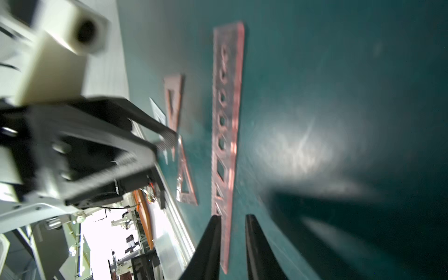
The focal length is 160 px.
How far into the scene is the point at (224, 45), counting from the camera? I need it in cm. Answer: ~11.4 centimetres
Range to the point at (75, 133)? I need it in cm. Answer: ~11.2 centimetres
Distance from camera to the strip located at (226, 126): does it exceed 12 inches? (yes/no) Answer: No
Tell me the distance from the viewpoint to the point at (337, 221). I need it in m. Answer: ~0.071 metres
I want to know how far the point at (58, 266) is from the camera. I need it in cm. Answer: ~69.2 centimetres
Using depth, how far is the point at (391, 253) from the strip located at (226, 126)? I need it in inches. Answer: ~4.0 inches
